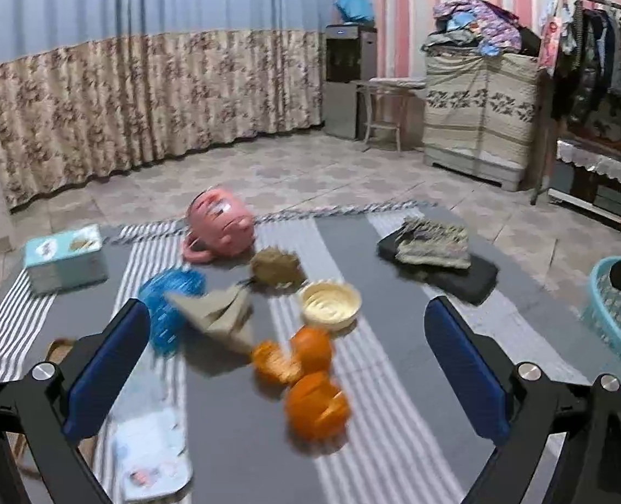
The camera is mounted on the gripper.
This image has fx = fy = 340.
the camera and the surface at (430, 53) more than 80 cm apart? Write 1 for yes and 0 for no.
1
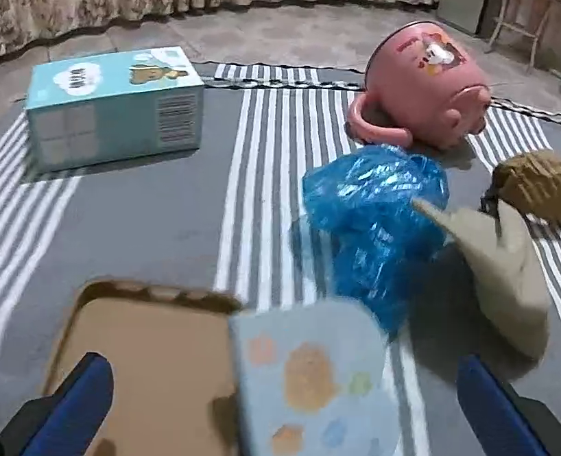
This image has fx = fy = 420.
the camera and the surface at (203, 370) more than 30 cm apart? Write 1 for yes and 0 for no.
0
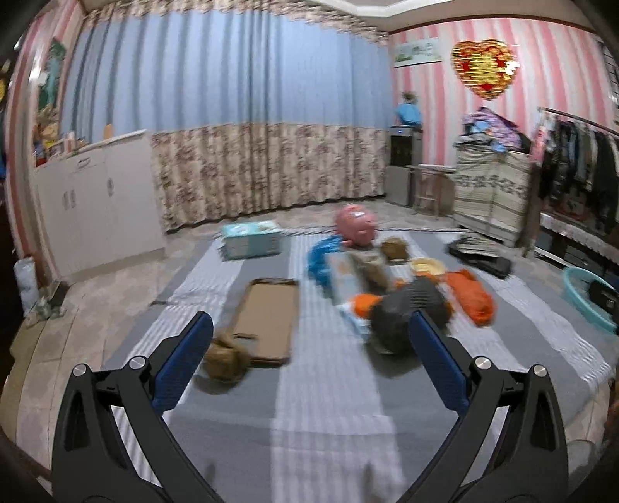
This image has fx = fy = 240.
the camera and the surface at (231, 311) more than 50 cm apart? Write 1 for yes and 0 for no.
0
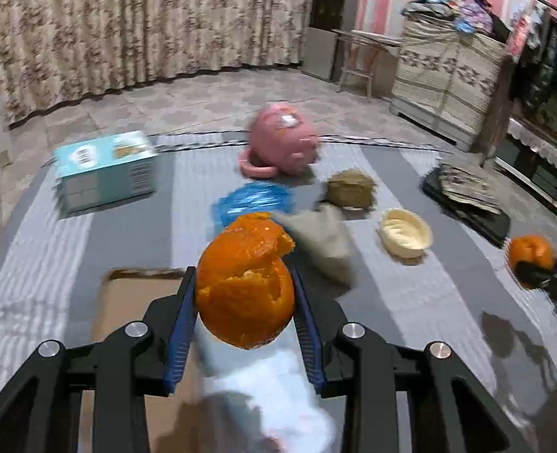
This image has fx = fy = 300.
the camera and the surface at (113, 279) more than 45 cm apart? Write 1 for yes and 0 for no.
0
